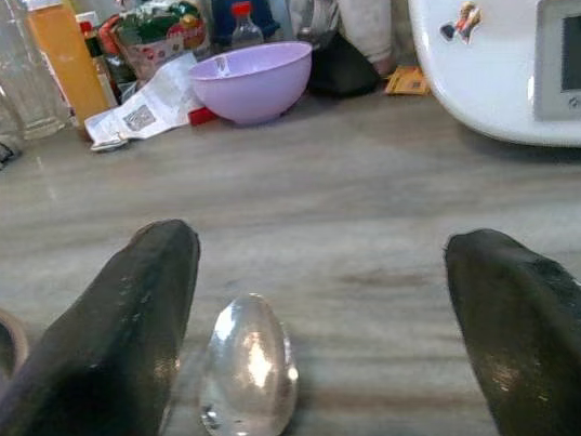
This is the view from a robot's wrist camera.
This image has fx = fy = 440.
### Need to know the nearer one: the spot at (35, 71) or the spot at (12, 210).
The spot at (12, 210).

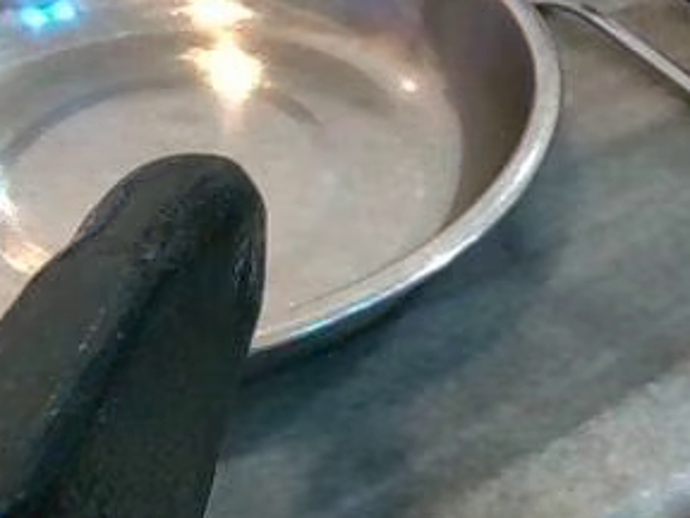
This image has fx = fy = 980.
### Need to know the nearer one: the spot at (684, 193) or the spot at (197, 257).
The spot at (197, 257).

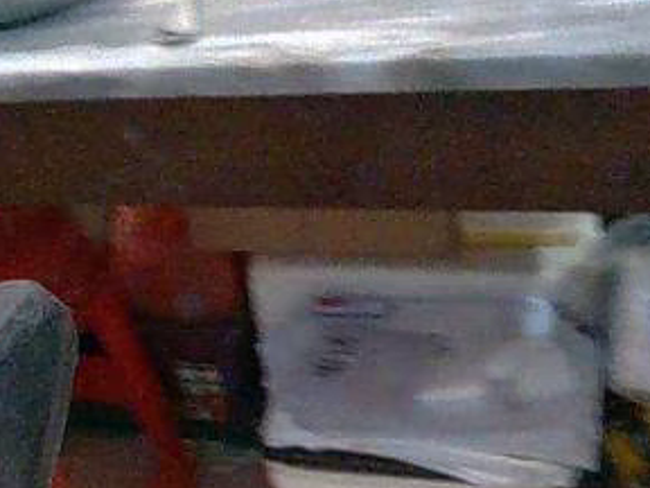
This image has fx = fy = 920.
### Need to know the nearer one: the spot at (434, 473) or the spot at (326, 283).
The spot at (434, 473).

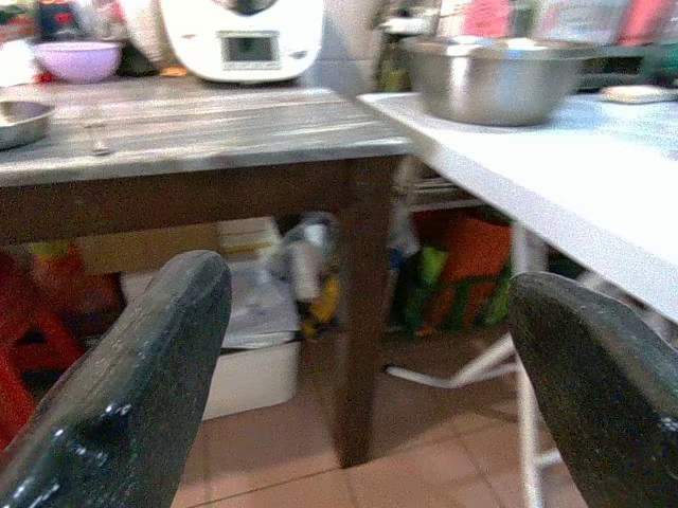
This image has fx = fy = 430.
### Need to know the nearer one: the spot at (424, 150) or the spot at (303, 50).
The spot at (424, 150).

